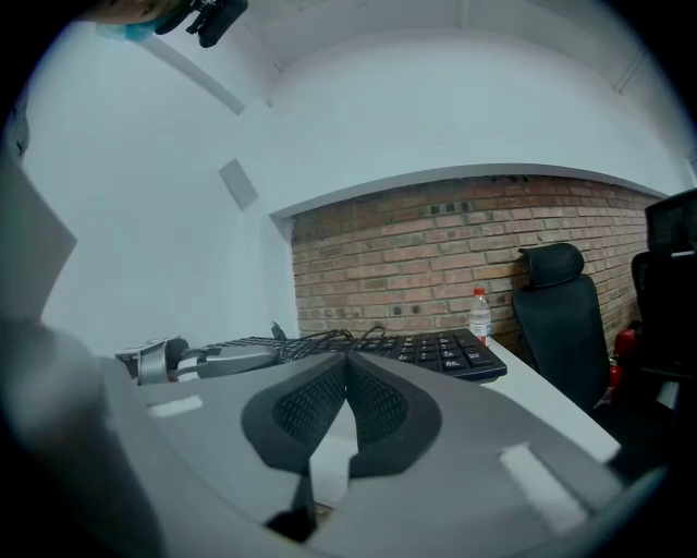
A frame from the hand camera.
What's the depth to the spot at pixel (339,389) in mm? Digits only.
95
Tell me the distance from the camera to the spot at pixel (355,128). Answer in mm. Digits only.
623
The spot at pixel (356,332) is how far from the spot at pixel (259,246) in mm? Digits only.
613
